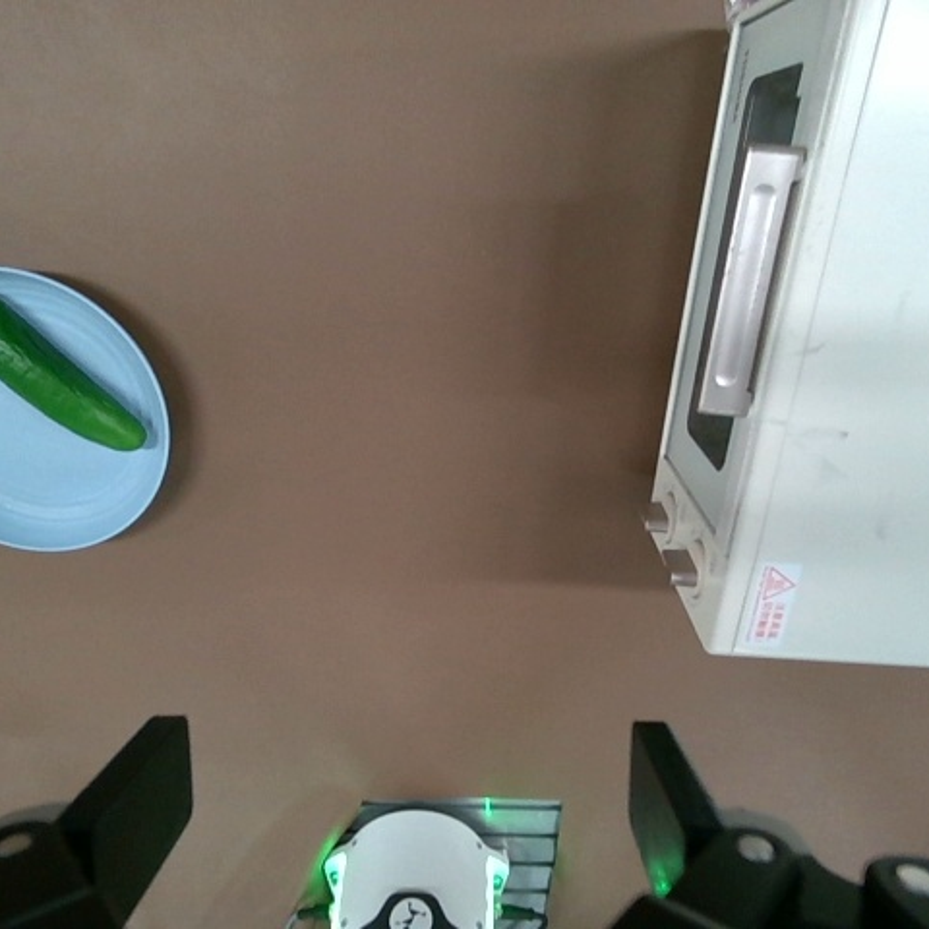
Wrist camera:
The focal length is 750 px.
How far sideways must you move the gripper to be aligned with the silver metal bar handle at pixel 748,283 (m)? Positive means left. -0.147
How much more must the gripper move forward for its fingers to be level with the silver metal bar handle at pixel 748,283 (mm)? 234
